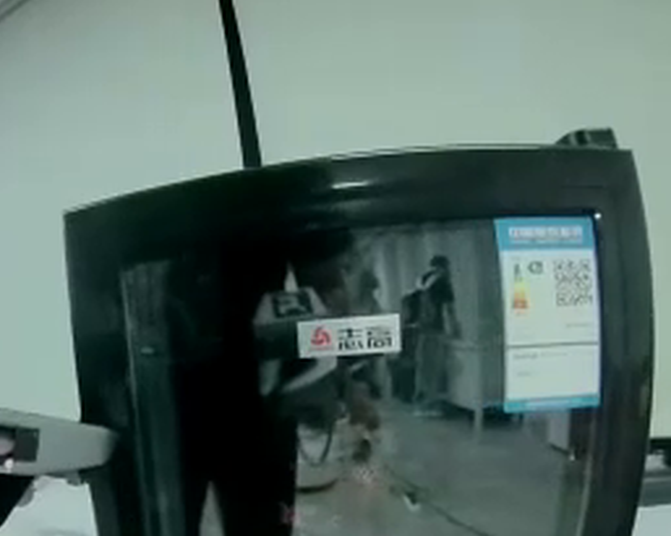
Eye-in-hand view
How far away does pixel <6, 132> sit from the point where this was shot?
Roughly 1.205 m.
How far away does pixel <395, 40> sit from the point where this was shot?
Roughly 1.123 m.
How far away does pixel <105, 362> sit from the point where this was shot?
Roughly 0.217 m.
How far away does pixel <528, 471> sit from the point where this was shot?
Roughly 0.225 m.
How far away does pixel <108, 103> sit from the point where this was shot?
Roughly 1.172 m.
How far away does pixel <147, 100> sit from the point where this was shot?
Roughly 1.163 m.
